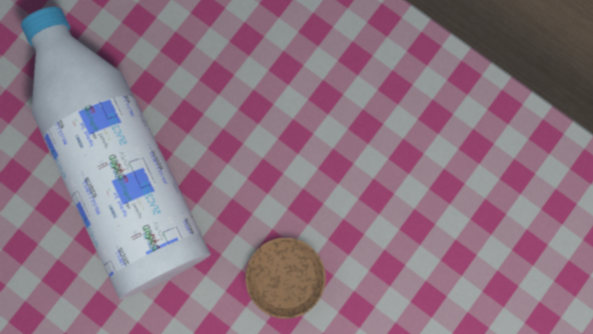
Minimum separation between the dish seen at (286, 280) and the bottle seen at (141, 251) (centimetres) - 2.8 cm
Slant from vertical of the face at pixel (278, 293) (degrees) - 90°
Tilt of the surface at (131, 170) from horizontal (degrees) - 25°
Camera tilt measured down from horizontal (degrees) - 83°
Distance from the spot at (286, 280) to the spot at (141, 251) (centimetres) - 11.1 cm
